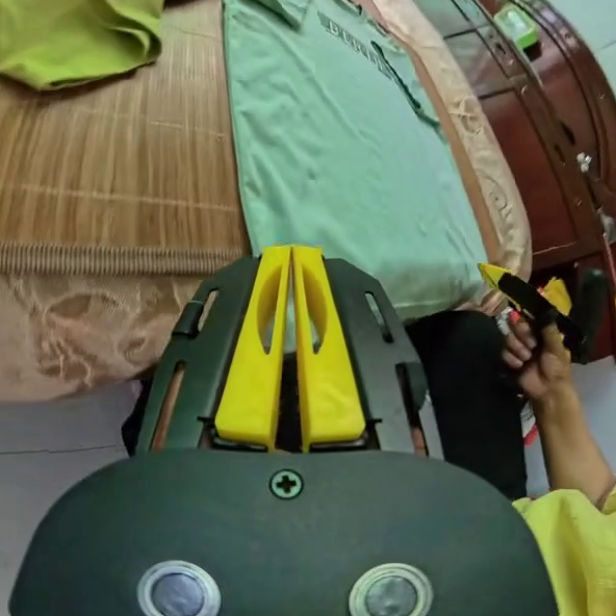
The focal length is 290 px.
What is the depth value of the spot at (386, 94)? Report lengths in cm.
approx. 52.9cm
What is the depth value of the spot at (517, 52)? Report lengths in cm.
approx. 80.0cm
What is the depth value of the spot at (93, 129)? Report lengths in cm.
approx. 16.3cm
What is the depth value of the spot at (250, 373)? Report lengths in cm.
approx. 7.7cm
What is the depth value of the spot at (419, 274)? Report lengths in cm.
approx. 44.4cm
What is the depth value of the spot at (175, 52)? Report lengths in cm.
approx. 21.7cm
